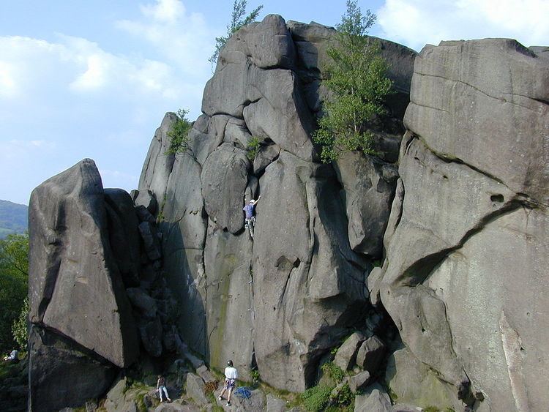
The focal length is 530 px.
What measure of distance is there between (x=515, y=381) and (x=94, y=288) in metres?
17.6

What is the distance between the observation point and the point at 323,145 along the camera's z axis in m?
24.0

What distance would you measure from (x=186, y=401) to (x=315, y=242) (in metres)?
9.04

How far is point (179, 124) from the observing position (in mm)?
30328

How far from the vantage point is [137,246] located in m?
27.8

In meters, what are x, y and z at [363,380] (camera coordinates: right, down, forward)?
(3.48, 6.85, 20.89)

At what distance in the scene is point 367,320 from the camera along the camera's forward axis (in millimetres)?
22500

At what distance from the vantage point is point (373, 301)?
2192 cm

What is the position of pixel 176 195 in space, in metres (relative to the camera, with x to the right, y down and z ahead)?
(-5.47, -0.57, 29.64)

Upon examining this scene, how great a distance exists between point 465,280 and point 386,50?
12.0 meters

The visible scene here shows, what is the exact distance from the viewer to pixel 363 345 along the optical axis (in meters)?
21.3

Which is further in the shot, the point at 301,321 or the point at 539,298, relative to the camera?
the point at 301,321

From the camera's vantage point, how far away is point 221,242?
26.2 metres

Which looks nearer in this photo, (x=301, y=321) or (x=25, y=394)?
(x=301, y=321)

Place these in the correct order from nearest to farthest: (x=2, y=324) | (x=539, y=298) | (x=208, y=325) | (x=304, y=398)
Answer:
(x=539, y=298) < (x=304, y=398) < (x=208, y=325) < (x=2, y=324)

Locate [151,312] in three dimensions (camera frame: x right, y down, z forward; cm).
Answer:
(-592, 516, 2577)

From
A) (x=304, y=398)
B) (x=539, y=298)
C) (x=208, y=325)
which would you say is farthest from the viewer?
(x=208, y=325)

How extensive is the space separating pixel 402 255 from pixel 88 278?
14.0 m

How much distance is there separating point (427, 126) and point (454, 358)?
28.4ft

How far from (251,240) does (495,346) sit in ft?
38.0

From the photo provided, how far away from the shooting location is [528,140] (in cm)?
1683

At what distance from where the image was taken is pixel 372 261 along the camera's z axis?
23.0 metres
